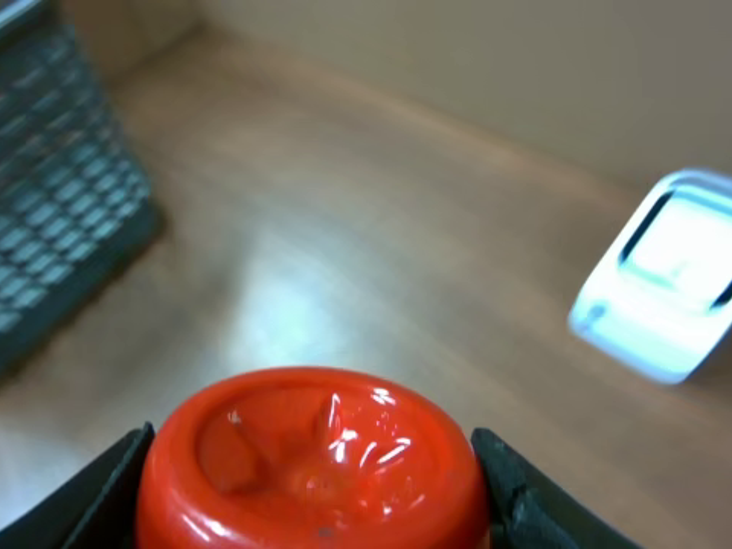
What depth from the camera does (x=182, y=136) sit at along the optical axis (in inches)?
26.99

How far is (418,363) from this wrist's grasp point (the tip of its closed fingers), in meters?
0.351

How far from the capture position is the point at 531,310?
1.480 ft

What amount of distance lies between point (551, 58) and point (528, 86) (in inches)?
1.63

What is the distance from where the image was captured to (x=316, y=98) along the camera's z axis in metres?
0.680

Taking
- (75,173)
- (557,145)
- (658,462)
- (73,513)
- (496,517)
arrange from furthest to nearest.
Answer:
(557,145) > (75,173) > (658,462) > (496,517) > (73,513)

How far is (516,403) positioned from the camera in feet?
1.339

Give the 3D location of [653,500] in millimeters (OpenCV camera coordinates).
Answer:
(194, 154, 357)

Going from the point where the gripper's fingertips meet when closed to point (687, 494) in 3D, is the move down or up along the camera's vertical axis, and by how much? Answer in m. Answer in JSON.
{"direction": "down", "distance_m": 0.115}

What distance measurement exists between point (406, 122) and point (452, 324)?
286 mm

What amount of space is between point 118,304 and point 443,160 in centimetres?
40.1

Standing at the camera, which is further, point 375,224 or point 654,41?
point 375,224

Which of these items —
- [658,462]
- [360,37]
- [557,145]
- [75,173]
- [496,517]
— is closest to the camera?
[496,517]

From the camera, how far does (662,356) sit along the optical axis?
383mm

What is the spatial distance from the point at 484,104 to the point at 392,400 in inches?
20.46

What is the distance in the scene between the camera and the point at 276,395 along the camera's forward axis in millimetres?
99

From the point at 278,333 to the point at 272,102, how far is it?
374mm

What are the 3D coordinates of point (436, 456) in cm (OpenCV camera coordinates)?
(1.2, 3.1, 8.7)

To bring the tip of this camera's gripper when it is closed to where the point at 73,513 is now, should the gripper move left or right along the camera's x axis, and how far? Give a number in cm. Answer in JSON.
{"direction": "left", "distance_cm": 2.7}

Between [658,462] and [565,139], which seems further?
[565,139]

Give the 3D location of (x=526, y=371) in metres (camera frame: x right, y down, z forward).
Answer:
(0.130, 0.080, 0.422)

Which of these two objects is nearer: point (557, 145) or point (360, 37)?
point (557, 145)

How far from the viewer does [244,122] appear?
677 millimetres

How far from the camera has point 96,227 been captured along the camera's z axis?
52.0cm

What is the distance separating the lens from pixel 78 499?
0.202 feet

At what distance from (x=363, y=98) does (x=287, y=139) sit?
0.383 feet

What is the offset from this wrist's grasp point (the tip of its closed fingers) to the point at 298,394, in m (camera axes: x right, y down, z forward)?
(-0.004, -0.010, 0.007)
